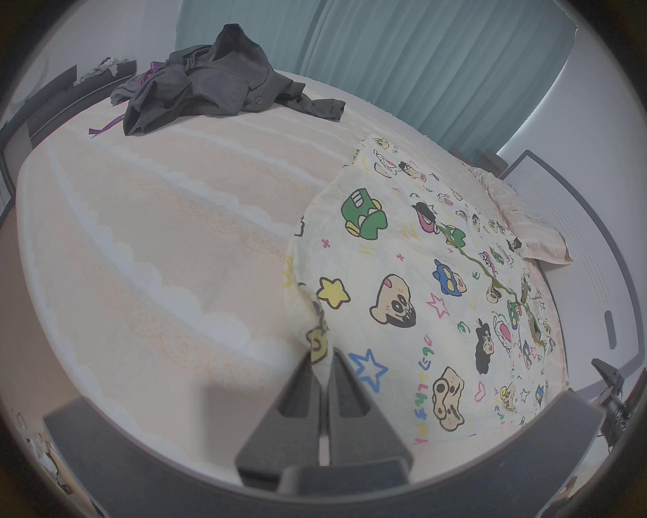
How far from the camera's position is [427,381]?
0.09m

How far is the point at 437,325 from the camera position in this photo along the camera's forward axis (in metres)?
0.12

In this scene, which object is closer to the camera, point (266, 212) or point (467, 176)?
point (266, 212)

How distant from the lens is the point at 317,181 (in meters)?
0.17

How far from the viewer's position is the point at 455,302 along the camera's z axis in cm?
14.8

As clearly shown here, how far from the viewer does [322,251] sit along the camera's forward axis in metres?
0.12

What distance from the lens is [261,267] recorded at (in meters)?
0.10

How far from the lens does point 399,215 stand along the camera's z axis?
161mm

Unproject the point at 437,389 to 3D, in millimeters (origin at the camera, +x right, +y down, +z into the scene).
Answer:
(80, 91, 91)

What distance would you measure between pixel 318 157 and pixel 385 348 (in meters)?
0.21

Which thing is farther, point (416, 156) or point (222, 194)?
point (416, 156)

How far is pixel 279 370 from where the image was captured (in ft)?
0.25

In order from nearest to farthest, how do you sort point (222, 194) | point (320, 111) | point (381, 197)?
point (222, 194)
point (381, 197)
point (320, 111)

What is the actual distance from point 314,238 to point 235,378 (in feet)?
0.32

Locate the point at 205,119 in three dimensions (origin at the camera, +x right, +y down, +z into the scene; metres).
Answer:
(-0.173, -0.205, 0.182)

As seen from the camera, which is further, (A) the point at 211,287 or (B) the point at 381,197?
(B) the point at 381,197

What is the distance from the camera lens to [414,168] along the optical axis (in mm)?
303

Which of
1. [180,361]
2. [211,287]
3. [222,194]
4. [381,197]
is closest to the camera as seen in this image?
[180,361]

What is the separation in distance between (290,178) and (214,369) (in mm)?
162

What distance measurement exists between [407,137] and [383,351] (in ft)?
2.34

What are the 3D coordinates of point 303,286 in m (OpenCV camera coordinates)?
(-0.012, 0.016, 0.103)

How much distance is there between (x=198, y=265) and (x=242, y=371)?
6.4 cm
